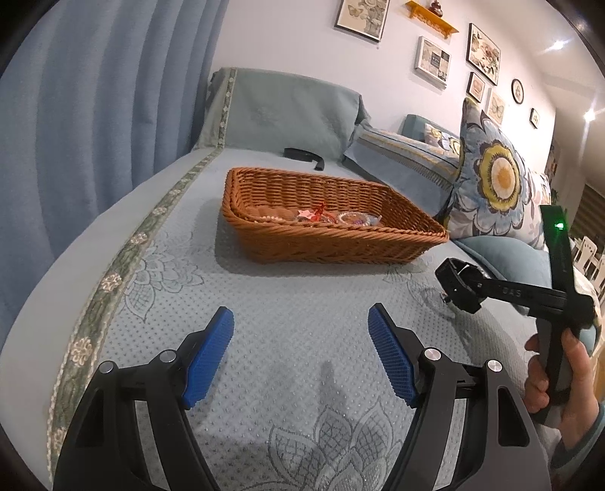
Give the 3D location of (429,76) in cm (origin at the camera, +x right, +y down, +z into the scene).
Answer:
(87.9, -120.3, 108.9)

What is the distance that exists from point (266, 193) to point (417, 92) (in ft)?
5.002

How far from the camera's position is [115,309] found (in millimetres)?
151

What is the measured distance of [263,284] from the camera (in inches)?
8.73

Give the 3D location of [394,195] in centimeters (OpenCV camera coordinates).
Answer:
(16.3, -9.8, 38.4)

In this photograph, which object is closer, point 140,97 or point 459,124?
point 140,97

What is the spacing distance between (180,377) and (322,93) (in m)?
1.278

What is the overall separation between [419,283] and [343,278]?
0.356 feet

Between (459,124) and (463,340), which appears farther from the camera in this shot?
(459,124)

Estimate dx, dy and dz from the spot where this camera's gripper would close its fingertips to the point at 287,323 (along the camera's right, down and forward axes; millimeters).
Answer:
(-12, 26, 55)

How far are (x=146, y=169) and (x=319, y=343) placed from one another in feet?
2.312

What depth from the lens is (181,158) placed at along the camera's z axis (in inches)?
28.18

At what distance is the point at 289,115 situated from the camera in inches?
39.72

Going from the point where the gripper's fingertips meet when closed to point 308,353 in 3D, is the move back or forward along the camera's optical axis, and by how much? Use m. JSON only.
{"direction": "forward", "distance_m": 0.033}

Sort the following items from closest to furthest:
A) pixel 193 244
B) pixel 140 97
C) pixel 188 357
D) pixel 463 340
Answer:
1. pixel 188 357
2. pixel 463 340
3. pixel 193 244
4. pixel 140 97

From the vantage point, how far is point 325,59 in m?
1.004

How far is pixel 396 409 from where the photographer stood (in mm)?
129

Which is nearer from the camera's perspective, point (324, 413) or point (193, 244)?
point (324, 413)

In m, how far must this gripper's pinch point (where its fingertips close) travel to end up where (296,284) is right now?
0.100

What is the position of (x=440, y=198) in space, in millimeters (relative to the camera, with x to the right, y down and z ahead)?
(381, -143, 551)

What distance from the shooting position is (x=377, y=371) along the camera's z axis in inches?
6.20

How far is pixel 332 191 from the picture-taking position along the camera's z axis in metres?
0.381

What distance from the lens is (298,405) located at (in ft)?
0.415

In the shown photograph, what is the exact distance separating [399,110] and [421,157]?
0.884m

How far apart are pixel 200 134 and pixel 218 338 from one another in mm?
1121

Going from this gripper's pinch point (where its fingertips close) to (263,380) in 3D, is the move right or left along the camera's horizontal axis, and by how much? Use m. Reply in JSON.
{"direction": "left", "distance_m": 0.026}

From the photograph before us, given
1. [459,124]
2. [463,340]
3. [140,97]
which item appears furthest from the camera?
[459,124]
